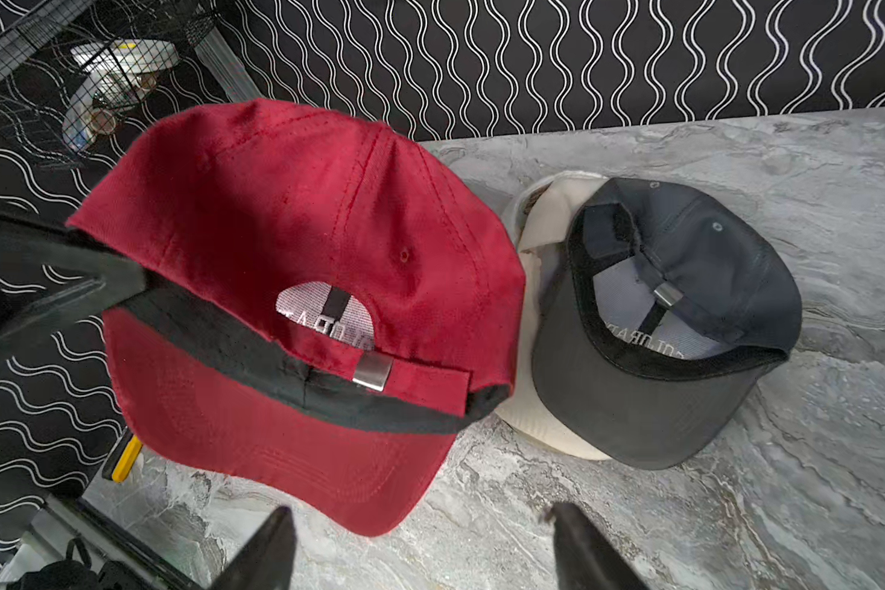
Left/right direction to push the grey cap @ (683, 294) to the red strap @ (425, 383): left.
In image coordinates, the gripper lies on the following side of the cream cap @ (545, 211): left.
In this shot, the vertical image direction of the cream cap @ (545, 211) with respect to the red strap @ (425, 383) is up.
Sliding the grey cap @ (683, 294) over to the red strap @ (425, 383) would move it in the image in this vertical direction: down.
